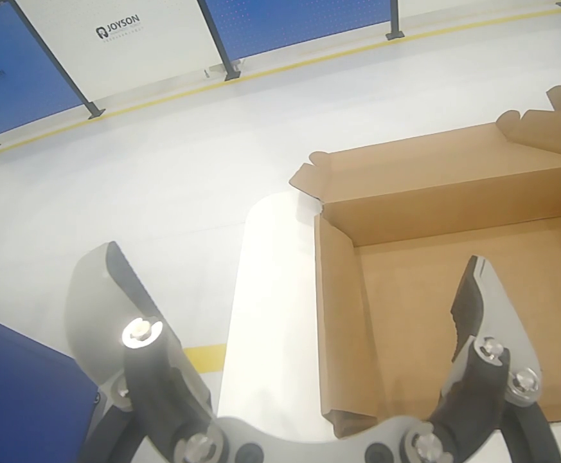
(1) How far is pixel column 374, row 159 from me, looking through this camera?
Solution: Close to 0.55 m.
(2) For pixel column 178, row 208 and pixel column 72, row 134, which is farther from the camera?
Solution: Pixel column 72, row 134 is further away.
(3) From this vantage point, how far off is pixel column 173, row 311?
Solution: Maybe 1.40 m.
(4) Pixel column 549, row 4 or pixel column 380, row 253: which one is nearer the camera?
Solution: Going with pixel column 380, row 253.
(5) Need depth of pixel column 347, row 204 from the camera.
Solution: 0.37 m, roughly.
